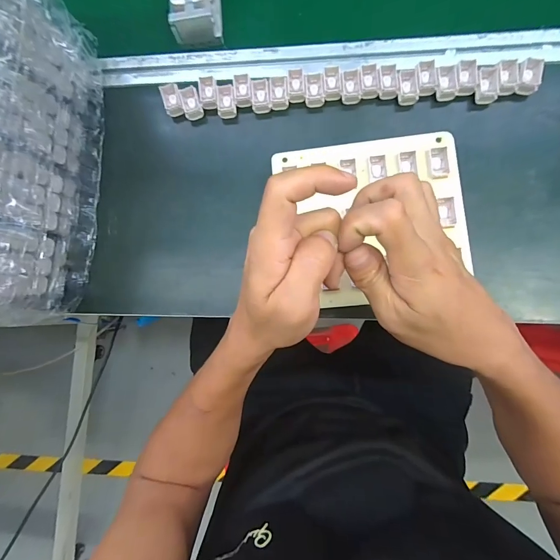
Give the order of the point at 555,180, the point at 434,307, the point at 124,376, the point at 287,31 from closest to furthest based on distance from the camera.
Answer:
the point at 434,307
the point at 555,180
the point at 287,31
the point at 124,376

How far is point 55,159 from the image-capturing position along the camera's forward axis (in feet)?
1.194

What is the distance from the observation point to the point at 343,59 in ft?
1.286

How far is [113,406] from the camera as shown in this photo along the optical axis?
1111 mm

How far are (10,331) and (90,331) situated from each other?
0.492 meters

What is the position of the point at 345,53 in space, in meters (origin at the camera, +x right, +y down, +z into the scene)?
(0.081, -0.280, 0.393)

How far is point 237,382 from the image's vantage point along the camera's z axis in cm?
25.1

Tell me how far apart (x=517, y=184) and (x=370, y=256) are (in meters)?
0.273

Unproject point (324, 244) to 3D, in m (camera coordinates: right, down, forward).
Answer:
(0.027, -0.021, 0.192)

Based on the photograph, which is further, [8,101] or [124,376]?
[124,376]

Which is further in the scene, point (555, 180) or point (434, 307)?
point (555, 180)

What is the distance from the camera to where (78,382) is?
101.2 centimetres

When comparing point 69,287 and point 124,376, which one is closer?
point 69,287

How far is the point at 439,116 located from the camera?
37.7 cm

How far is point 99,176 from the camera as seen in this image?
0.404m

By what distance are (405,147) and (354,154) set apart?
55 millimetres

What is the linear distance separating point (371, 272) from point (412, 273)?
0.084 feet

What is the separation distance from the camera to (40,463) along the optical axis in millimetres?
1161

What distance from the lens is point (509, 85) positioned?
358mm

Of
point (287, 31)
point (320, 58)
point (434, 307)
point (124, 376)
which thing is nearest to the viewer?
point (434, 307)

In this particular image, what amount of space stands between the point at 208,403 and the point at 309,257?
16.3 cm

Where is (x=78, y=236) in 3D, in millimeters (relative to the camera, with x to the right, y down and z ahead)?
(-246, -53, 388)

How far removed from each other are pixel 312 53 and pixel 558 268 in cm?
38.2
